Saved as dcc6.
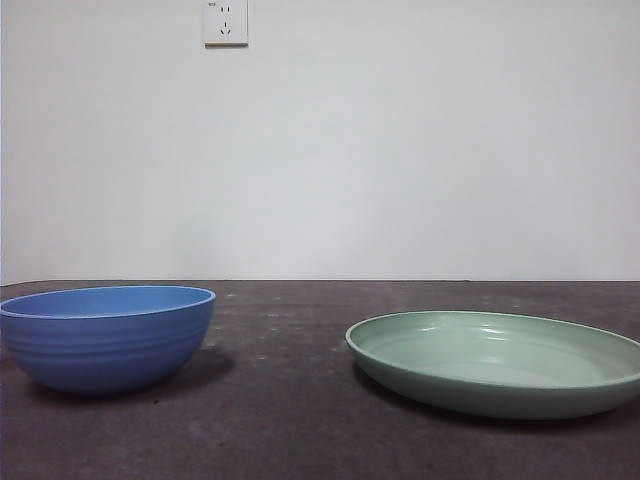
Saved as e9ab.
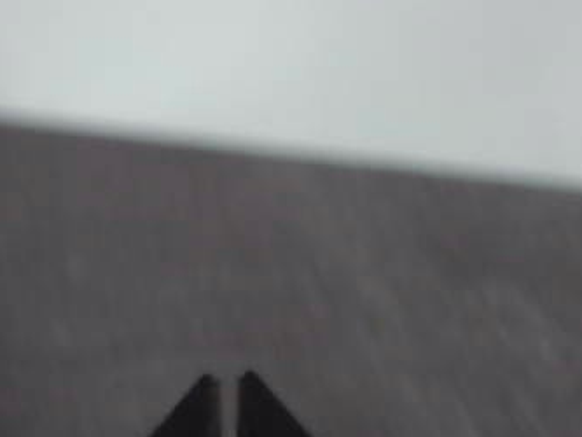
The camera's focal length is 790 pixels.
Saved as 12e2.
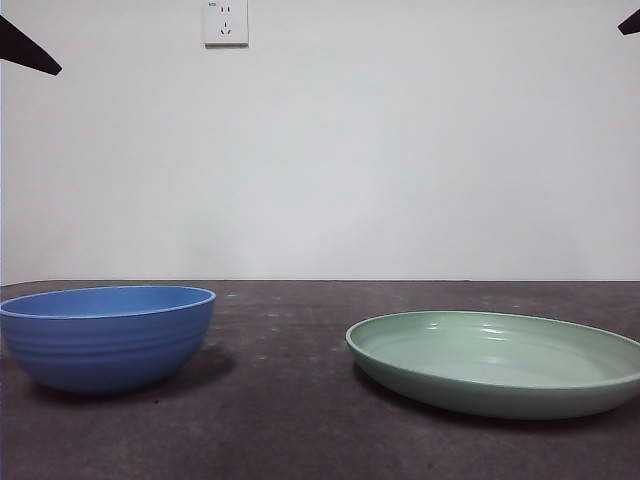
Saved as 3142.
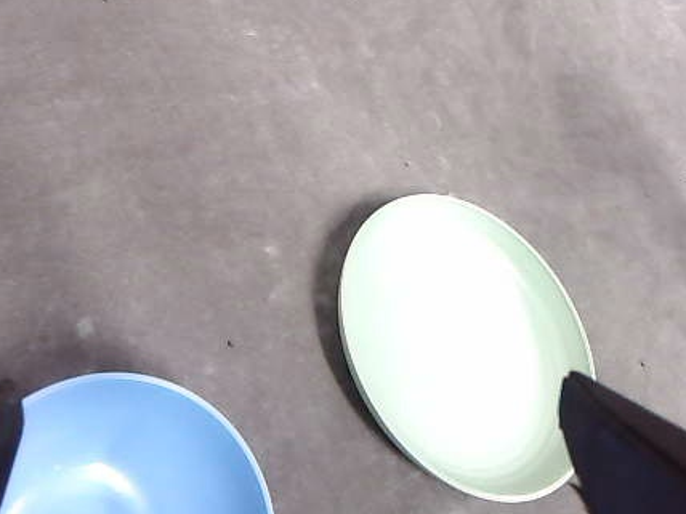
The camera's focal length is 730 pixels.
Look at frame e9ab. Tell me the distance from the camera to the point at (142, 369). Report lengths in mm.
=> Maybe 539 millimetres.
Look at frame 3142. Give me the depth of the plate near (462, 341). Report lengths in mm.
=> The camera is 494 millimetres from the plate near (462, 341).
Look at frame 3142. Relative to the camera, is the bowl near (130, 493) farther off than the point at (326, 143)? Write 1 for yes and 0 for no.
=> 0
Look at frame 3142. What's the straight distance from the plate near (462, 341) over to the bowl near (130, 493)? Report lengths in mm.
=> My estimate is 241 millimetres.
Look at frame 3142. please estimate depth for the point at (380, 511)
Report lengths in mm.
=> 409 millimetres, roughly.
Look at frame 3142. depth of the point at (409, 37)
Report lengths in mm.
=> About 611 millimetres.
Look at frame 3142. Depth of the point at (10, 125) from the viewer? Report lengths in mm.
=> Around 388 millimetres.
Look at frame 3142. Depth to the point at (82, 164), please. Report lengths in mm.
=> I'd estimate 401 millimetres.
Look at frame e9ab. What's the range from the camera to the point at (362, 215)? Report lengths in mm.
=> Approximately 800 millimetres.
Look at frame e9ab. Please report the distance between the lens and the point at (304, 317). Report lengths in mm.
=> Maybe 644 millimetres.
